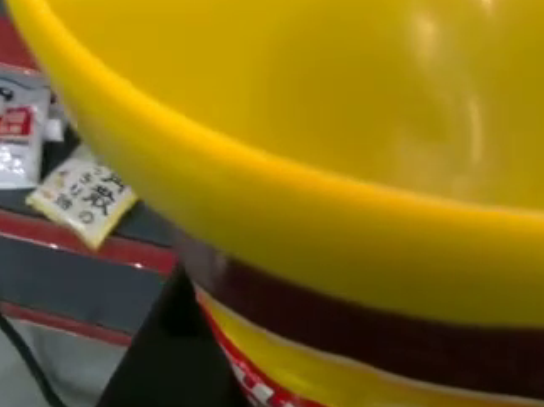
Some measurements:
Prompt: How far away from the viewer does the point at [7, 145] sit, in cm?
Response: 81.2 centimetres.

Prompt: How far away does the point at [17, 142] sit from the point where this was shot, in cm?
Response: 81.1 centimetres.

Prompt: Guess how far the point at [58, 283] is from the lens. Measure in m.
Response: 1.173 metres.

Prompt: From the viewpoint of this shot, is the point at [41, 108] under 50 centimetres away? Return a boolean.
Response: False

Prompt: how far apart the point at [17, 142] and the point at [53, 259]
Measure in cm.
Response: 44.0 centimetres.

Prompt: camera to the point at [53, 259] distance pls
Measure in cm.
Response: 119.0 centimetres.

